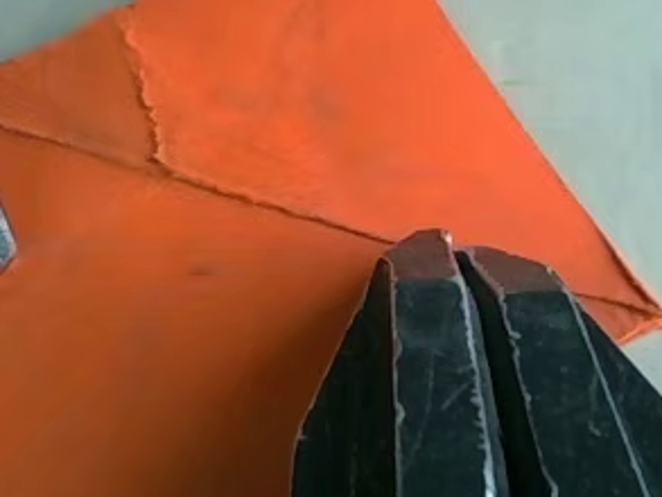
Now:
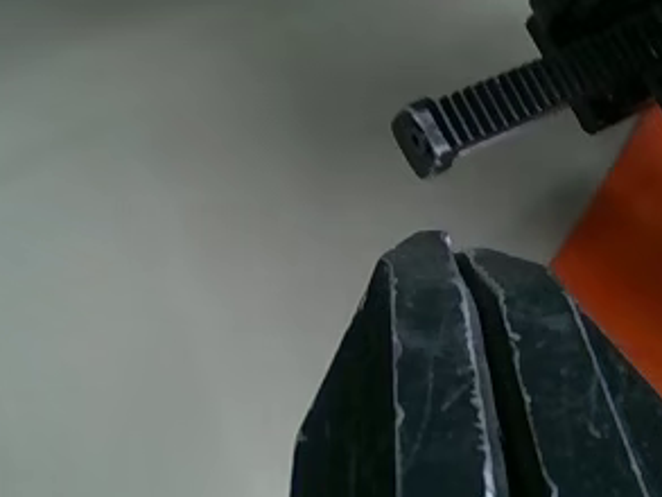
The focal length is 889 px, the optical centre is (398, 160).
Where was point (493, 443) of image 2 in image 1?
on the gripper
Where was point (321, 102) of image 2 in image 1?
out of view
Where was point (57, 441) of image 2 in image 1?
out of view
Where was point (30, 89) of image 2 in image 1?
out of view
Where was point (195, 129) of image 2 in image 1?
out of view
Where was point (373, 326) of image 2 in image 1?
on the gripper
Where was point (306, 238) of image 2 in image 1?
out of view
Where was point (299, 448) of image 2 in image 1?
on the gripper
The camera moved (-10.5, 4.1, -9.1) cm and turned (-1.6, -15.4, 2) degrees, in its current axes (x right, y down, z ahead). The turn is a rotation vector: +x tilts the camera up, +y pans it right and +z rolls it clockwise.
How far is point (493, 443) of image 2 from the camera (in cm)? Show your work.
Match in image 1: it moves with the camera, so can't triangulate
Estimated depth ~ 6.3 cm
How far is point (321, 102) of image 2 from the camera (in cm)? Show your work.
Match in image 1: out of view, so can't triangulate
Estimated depth ~ 21.2 cm
